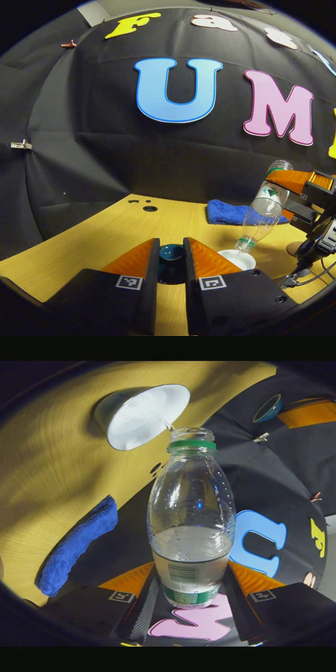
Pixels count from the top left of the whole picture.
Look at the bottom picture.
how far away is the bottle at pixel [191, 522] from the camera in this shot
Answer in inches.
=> about 3.7 inches
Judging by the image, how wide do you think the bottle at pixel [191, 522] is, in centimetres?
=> about 5.9 centimetres
